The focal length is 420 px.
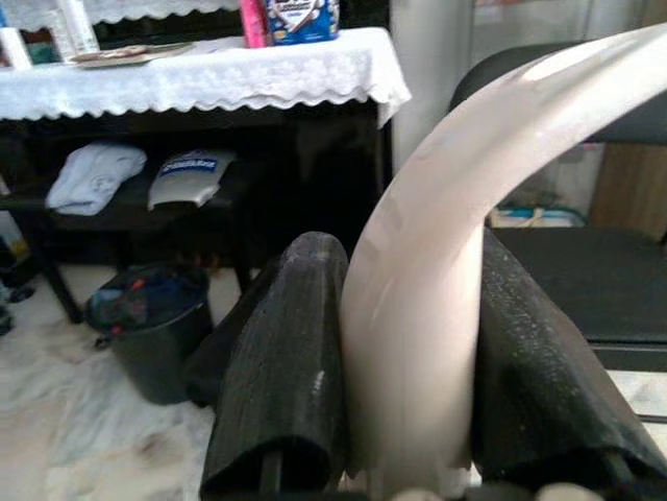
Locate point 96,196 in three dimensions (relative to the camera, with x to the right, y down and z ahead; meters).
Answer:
(-0.568, -0.106, 0.986)

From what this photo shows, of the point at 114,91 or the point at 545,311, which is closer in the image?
the point at 545,311

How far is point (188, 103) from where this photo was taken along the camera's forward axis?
936mm

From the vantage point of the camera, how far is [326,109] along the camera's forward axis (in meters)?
0.907

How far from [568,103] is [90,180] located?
1.141 m

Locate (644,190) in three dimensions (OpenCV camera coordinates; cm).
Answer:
(75.9, -12.4, 101.7)

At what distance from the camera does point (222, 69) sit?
89.8 centimetres

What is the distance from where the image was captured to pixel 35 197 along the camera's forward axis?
1057 mm

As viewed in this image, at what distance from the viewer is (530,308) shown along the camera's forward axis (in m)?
0.064

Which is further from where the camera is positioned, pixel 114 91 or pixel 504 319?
pixel 114 91

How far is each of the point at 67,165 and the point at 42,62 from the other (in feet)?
1.008

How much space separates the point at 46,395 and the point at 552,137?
133.0cm

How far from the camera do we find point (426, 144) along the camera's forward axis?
0.073 meters

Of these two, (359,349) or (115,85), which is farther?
(115,85)

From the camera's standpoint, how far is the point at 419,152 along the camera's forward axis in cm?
7.2

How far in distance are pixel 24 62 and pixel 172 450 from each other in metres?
1.025

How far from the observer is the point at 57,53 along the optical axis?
3.625 ft

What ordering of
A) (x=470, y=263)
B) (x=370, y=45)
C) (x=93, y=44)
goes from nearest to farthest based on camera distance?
1. (x=470, y=263)
2. (x=370, y=45)
3. (x=93, y=44)

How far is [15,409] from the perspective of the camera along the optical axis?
1.031m

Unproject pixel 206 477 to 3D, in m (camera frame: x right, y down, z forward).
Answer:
(-0.020, 0.037, 0.064)

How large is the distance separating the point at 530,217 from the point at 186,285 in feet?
3.200

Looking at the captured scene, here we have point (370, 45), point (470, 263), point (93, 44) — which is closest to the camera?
point (470, 263)

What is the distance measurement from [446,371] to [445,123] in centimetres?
4.2
